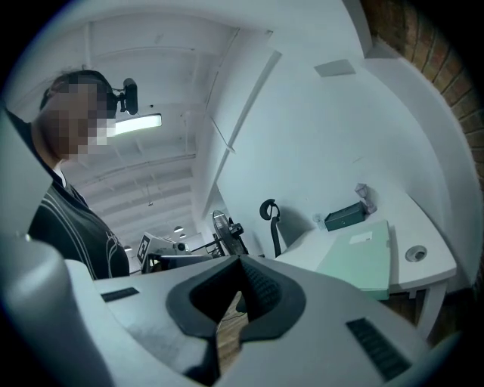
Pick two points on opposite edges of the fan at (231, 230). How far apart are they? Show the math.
True size: about 31.3 cm
Edges: (220, 238), (240, 225)
Size in pixels = sqrt((240 - 220)^2 + (238 - 225)^2) = 24 px
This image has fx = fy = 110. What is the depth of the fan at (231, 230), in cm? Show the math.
Depth = focal length * true size / size in pixels = 110 * 31.3 / 24 = 143.5 cm
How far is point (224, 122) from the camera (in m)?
1.443
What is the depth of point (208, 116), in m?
1.779
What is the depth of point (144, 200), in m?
3.377
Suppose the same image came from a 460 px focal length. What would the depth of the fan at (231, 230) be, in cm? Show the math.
Depth = focal length * true size / size in pixels = 460 * 31.3 / 24 = 599.9 cm
